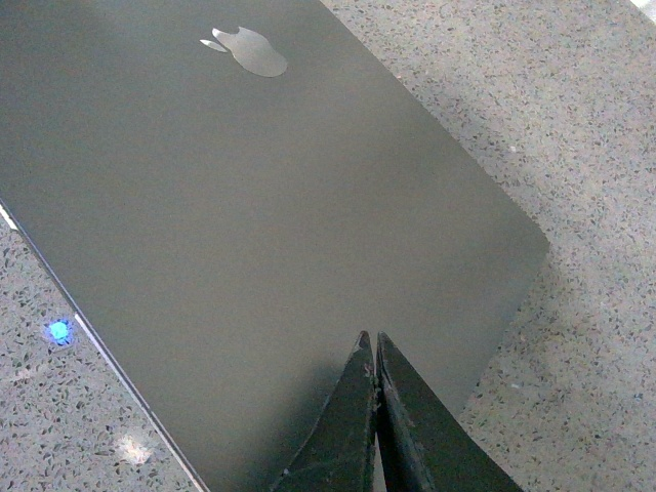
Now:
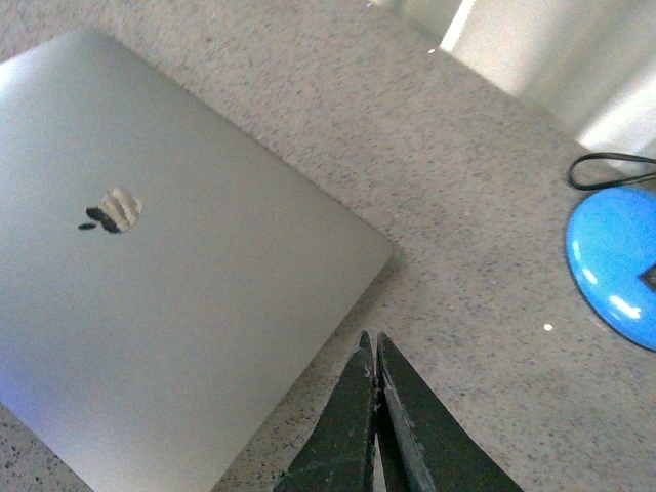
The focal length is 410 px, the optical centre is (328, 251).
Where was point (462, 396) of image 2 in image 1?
[596, 438]
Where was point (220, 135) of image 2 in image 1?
[356, 65]
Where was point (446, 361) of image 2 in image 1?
[582, 391]
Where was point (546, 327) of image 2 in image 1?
out of view
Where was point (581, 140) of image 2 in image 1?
out of view
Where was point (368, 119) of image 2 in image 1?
[528, 77]
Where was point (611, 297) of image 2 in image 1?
out of view
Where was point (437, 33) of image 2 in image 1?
out of view
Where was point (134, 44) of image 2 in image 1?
out of view
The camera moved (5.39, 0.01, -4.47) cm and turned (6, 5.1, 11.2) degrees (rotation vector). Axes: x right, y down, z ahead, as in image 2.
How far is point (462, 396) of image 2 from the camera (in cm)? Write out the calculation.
Same point in image 1: (596, 438)
Lens distortion: small
Without the rotation = (596, 438) rotated by (-6, -5.1, -11.2) degrees = (592, 427)
Disparity in x = 592 − 462 = 130 px
Pixels from centre = 592 − 328 = 264 px
Depth = (focal length × move right − pixels from centre × move ahead) ÷ disparity = (410 × 5.39 − 264 × (-4.47)) ÷ 130 = (2209.9 − (-1180.08)) ÷ 130 = 3389.98 ÷ 130 = 26.1 cm
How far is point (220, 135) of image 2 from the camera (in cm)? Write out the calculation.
Same point in image 1: (356, 65)
Lens distortion: small
Without the rotation = (356, 65) rotated by (-6, -5.1, -11.2) degrees = (288, 116)
Disparity in x = 288 − 220 = 68 px
Pixels from centre = 288 − 328 = -40 px
Depth = (focal length × move right − pixels from centre × move ahead) ÷ disparity = (410 × 5.39 − (-40) × (-4.47)) ÷ 68 = (2209.9 − 178.8) ÷ 68 = 2031.1 ÷ 68 = 29.9 cm
